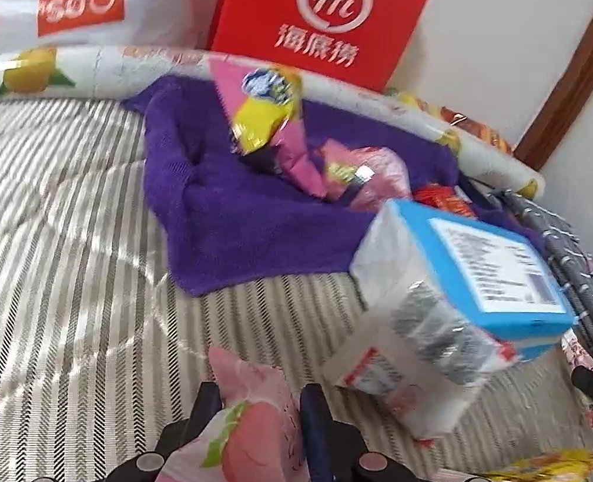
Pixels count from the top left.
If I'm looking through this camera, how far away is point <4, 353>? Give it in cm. 11.1 centimetres
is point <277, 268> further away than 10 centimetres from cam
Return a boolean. True
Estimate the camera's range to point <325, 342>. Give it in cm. 18.0 centimetres
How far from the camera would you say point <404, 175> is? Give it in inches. 9.4 inches
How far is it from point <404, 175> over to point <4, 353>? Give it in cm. 25.1 centimetres
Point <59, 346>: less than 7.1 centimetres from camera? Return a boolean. False
